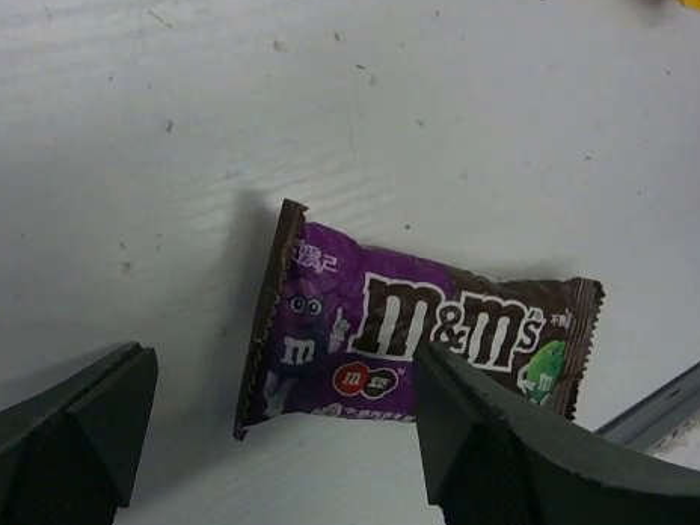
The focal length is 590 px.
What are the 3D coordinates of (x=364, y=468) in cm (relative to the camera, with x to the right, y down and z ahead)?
(0.5, 6.8, 19.1)

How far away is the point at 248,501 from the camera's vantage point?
170 millimetres

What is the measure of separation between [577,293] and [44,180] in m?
0.167

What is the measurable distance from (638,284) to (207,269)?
18.2 cm

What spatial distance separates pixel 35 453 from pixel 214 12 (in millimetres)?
109

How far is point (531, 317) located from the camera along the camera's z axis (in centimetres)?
18.9

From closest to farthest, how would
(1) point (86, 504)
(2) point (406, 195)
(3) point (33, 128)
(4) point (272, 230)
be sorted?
(1) point (86, 504) < (3) point (33, 128) < (4) point (272, 230) < (2) point (406, 195)

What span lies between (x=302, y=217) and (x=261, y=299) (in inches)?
0.90

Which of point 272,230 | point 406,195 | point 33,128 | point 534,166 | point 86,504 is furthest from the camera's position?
point 534,166

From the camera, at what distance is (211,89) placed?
5.78 inches

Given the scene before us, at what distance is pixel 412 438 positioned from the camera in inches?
7.83

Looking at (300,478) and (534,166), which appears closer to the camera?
(300,478)

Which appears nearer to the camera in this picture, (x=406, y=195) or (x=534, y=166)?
(x=406, y=195)

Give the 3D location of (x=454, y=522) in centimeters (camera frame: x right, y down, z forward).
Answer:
(2.1, 5.1, 11.5)

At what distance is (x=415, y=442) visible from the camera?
0.200 m

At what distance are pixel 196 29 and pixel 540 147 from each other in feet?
0.400

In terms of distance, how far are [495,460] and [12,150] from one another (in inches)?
4.66

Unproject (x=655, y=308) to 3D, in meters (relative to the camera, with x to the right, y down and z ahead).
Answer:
(0.129, 0.020, 0.256)

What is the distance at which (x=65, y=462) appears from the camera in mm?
98

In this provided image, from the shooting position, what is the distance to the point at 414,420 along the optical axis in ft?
0.593

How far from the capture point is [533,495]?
83 mm

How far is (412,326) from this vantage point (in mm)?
165

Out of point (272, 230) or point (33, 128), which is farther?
point (272, 230)
